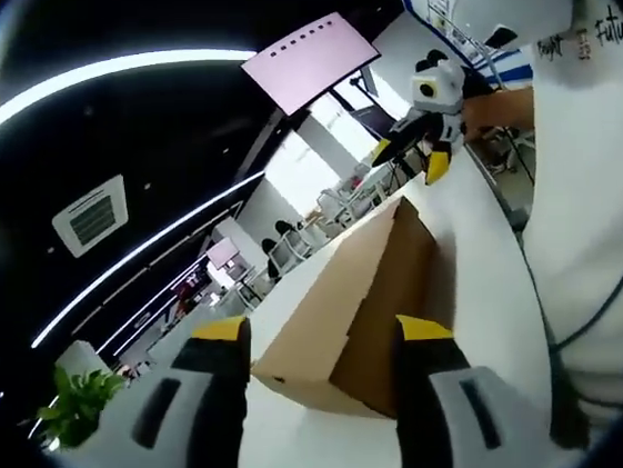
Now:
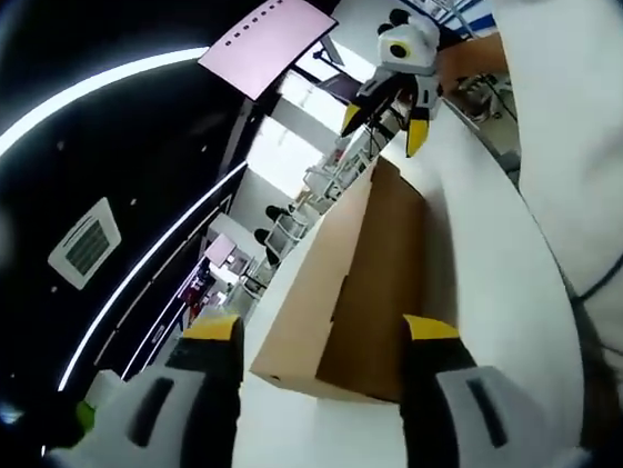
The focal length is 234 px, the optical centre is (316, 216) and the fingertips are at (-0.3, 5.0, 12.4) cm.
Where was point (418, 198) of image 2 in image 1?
[429, 240]
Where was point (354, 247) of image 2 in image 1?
[373, 275]
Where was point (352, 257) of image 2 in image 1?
[370, 283]
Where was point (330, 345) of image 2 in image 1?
[343, 355]
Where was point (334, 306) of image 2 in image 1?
[351, 323]
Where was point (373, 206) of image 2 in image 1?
[392, 241]
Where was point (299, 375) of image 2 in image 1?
[308, 378]
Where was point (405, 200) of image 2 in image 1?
[418, 240]
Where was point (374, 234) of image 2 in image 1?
[389, 266]
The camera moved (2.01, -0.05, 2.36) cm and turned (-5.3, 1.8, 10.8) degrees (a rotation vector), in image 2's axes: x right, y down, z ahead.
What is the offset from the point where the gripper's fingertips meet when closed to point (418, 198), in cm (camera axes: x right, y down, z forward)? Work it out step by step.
In image 1: (429, 240)
Lens distortion: small
Corrected for the turn = (429, 240) rotated by (5.3, -1.8, -10.8) degrees = (420, 198)
Disparity in x = 420 - 418 = 2 px, too small to triangulate
Estimated depth: about 32.3 cm
Right of the camera: about 15.0 cm
Down from the camera: about -2.7 cm
From the fingertips = (right, down, depth) - fingertips = (15.0, -2.7, 32.3) - (-0.3, 5.0, 12.4) = (15.3, -7.7, 19.9) cm
Is that point where the fingertips would close? no
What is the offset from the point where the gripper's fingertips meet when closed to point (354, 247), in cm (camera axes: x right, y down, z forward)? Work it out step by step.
In image 1: (373, 275)
Lens distortion: too large to triangulate
Estimated depth: about 19.8 cm
Right of the camera = (x - centre x) * depth / focal length = (354 - 316) * 19.8 / 234 = 3.2 cm
Down from the camera = (y - centre y) * depth / focal length = (247 - 216) * 19.8 / 234 = 2.6 cm
From the fingertips = (right, down, depth) - fingertips = (3.2, 2.6, 19.8) - (-0.3, 5.0, 12.4) = (3.5, -2.4, 7.4) cm
Is that point where the fingertips would close? no
